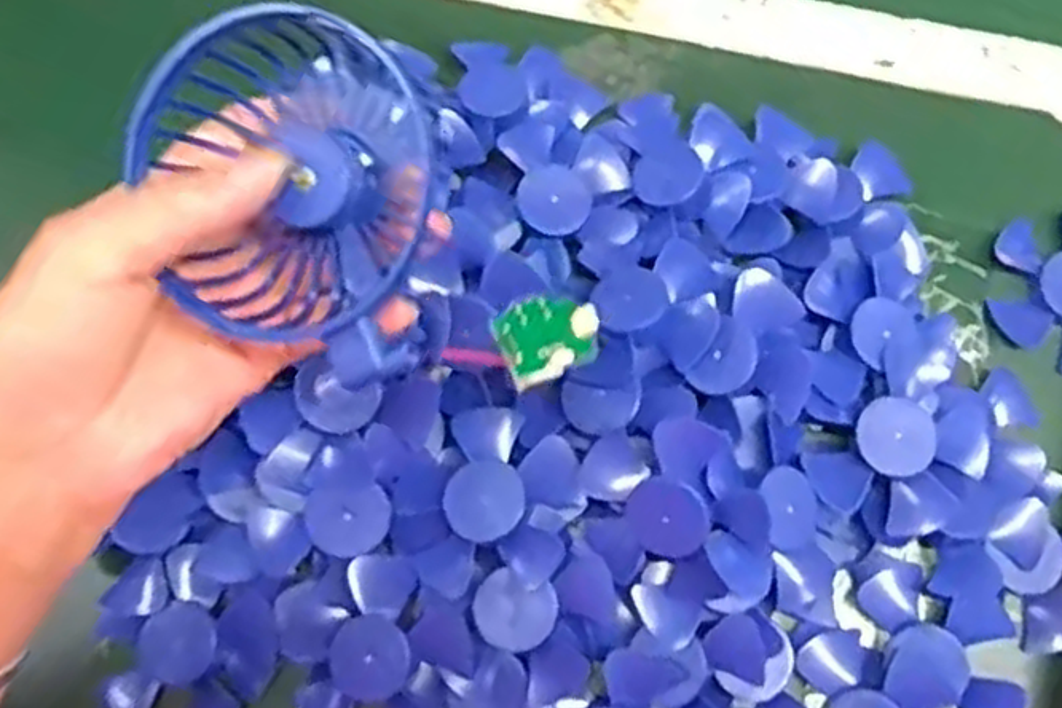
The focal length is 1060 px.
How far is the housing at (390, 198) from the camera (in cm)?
30.2
